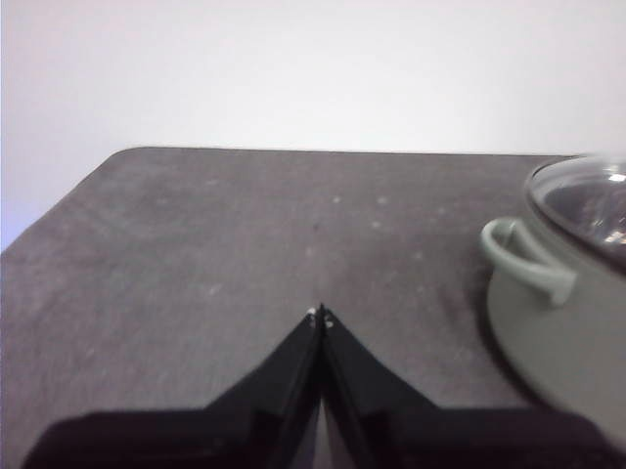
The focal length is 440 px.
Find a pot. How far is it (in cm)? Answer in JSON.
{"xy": [562, 333], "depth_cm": 27.8}
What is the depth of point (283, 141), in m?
0.769
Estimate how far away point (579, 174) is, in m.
0.377
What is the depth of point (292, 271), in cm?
46.7
